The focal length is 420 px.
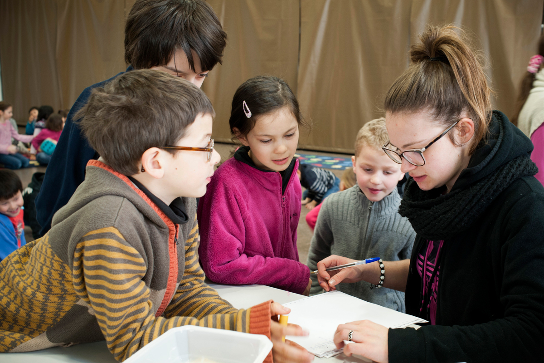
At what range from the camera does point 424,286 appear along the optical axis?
121 cm

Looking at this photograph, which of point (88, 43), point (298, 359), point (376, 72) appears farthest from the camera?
point (88, 43)

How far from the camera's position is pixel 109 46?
8414 mm

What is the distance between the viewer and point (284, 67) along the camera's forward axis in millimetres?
7004

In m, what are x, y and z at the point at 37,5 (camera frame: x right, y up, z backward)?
(-4.99, 3.75, -8.88)

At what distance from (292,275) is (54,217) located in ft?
2.70

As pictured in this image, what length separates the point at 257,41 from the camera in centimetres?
714

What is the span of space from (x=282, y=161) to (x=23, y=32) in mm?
9901

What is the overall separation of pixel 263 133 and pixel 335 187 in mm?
2170

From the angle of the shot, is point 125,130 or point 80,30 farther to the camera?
point 80,30

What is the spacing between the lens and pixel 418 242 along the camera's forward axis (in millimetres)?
1260

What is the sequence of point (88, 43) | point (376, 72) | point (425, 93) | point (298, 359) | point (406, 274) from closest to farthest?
point (298, 359) < point (425, 93) < point (406, 274) < point (376, 72) < point (88, 43)

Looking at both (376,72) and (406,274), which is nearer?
(406,274)

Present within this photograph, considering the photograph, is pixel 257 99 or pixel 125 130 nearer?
pixel 125 130

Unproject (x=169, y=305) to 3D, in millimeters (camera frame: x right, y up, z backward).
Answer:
(-277, -334, -1129)

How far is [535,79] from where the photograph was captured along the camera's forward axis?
2074mm

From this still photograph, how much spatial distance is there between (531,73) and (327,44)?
4853 millimetres

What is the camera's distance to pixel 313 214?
2.56 meters

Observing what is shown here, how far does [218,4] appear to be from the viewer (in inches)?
290

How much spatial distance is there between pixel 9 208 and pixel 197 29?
220 centimetres

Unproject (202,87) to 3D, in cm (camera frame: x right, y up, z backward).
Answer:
(-125, 168, -750)

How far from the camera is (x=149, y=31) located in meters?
1.30

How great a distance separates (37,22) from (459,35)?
10.1m
